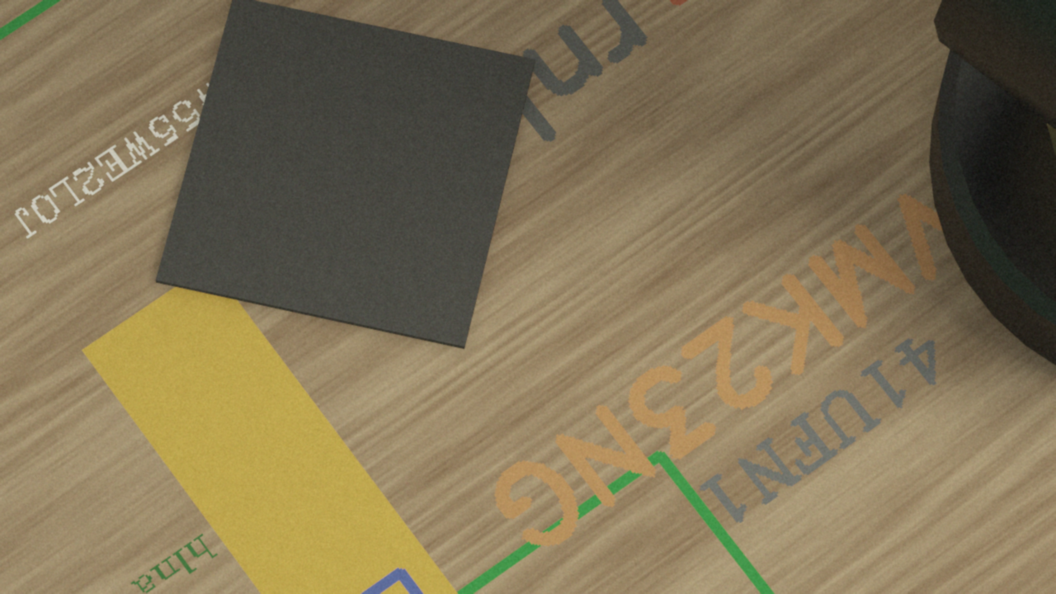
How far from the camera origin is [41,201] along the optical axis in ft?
3.791

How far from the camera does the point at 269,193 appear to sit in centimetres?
115.4

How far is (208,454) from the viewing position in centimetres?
113.1

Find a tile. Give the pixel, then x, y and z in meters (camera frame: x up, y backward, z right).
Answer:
(346, 172), at (0.034, -1.156, -0.050)

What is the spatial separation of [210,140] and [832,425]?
0.615 feet

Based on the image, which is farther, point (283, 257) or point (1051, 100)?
point (283, 257)

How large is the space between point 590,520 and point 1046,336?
0.429ft

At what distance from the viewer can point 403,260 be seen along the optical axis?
1.147 m

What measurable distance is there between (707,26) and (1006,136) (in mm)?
97

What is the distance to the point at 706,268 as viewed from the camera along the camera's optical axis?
1149mm

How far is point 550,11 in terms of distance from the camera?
117.4 centimetres

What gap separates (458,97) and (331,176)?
42 millimetres

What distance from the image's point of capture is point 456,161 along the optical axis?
1.157 meters

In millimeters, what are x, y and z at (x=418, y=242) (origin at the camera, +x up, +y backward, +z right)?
(15, -1149, -30)

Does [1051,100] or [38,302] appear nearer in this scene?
[1051,100]

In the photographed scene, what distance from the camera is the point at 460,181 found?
3.789 feet

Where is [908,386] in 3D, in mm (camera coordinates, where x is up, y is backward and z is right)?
(-24, -1137, 103)
